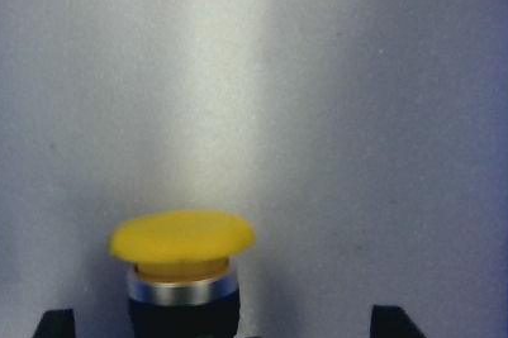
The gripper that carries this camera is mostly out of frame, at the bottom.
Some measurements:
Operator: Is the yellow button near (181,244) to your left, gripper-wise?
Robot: Yes
